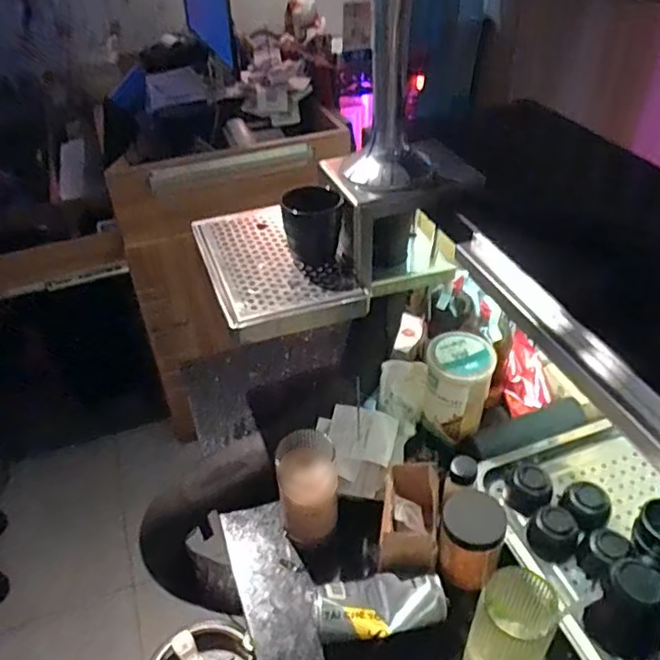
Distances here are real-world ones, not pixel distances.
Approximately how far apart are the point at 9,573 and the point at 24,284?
2.239ft

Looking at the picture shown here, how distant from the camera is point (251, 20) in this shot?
72.62 inches

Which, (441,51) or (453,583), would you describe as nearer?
(453,583)

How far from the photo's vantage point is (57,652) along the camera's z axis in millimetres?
1317

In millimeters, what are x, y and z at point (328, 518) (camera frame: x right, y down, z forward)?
(-2, 225, 707)

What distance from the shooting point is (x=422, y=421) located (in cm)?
82.7

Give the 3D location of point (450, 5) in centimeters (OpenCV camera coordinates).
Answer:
(44.9, -120.4, 220.4)

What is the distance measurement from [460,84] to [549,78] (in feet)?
1.311

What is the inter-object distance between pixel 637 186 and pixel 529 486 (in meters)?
0.375

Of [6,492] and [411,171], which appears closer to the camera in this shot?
[411,171]

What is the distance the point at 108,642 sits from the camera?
133.8 cm

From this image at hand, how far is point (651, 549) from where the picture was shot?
2.137 feet

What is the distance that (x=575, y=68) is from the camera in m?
2.416

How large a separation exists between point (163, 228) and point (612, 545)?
3.613ft

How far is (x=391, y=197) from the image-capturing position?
0.679 m

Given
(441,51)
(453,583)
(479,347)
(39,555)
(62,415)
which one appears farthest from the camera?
(441,51)

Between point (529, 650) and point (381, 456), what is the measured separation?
10.59 inches

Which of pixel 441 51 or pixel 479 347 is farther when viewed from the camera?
pixel 441 51

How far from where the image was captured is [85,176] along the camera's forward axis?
5.718ft

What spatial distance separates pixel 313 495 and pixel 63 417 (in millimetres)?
1265

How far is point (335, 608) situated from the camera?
61.1cm

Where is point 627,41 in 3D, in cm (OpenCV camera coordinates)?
(110.6, -107.1, 220.6)

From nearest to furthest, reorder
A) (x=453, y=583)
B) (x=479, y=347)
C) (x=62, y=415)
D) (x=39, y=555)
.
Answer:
1. (x=453, y=583)
2. (x=479, y=347)
3. (x=39, y=555)
4. (x=62, y=415)
